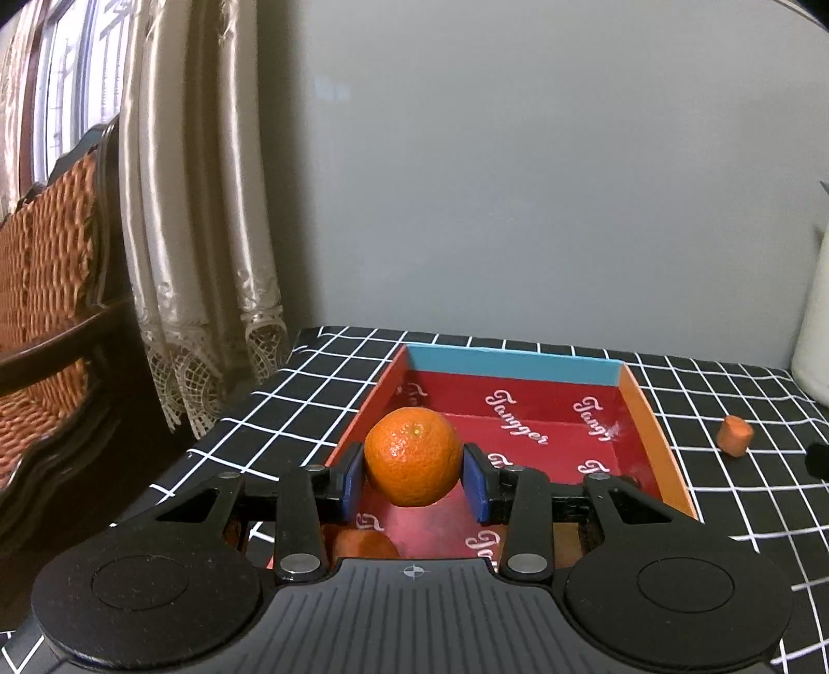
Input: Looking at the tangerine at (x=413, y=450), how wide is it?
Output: Close to 0.033 meters.
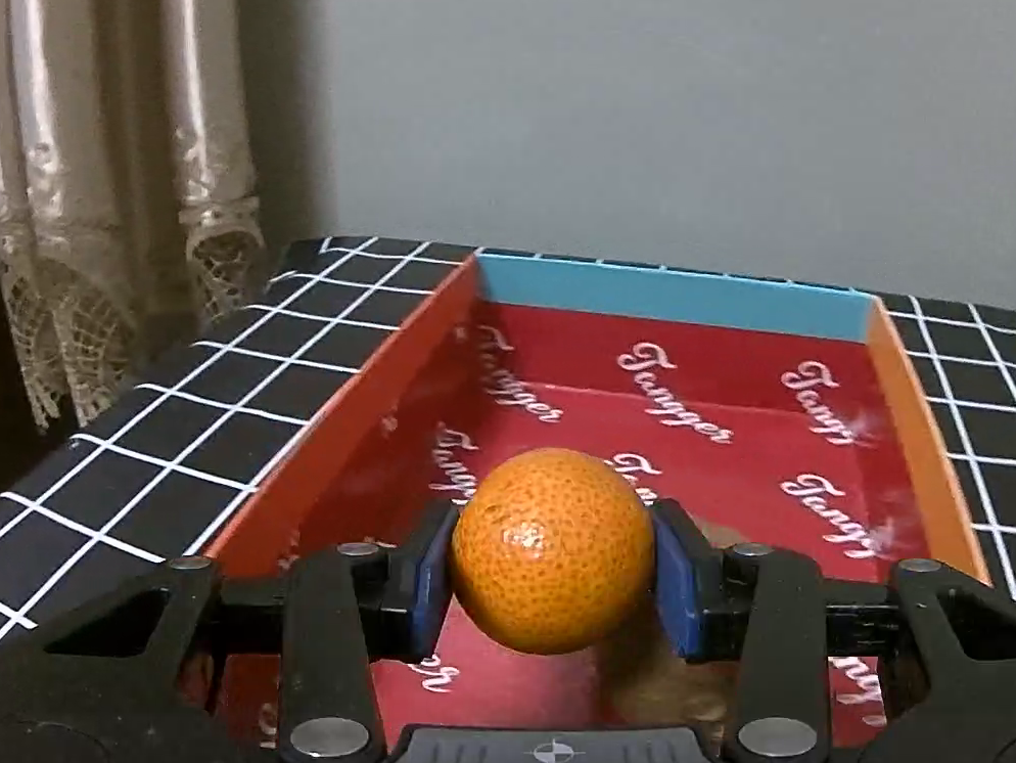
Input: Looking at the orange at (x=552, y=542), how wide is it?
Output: Close to 0.033 meters.
